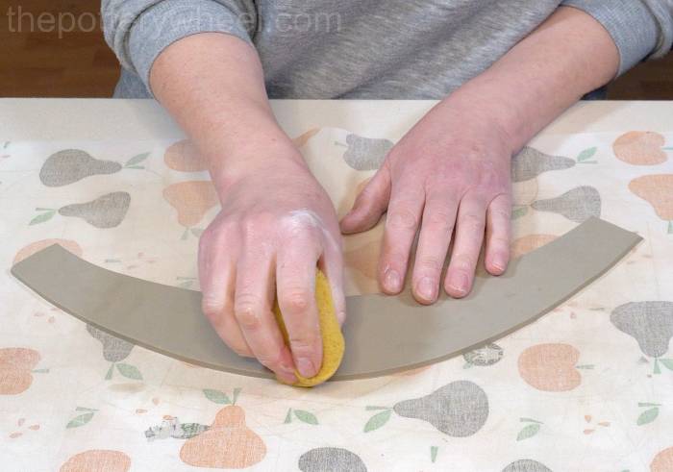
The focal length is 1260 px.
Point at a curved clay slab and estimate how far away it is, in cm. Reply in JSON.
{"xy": [367, 314], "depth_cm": 91.4}
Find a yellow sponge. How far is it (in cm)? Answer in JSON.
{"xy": [326, 333], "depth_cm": 86.0}
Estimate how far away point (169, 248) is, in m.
0.98
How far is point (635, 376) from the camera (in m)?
0.86
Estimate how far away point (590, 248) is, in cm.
95.6
